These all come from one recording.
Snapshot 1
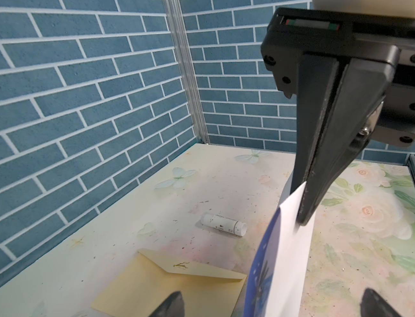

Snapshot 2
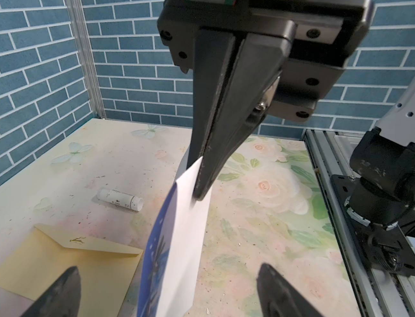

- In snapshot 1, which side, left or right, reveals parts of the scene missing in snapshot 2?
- left
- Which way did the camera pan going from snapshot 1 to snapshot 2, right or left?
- right
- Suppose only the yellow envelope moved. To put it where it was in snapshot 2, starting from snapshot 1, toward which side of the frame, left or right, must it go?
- left
